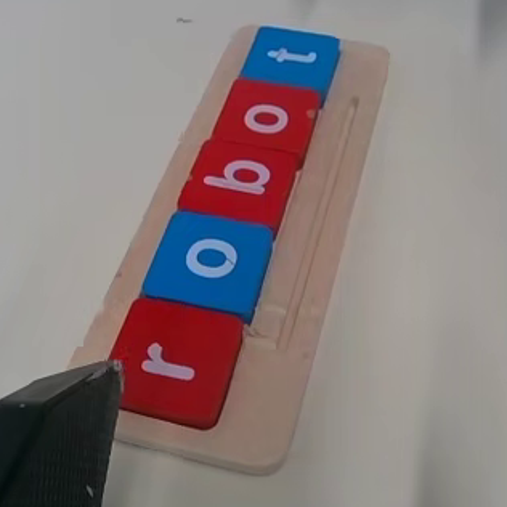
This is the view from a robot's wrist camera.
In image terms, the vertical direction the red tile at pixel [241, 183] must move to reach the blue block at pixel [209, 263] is down.
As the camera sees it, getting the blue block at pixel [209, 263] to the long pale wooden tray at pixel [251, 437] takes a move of 13 mm right, 46 mm down and 21 mm back.
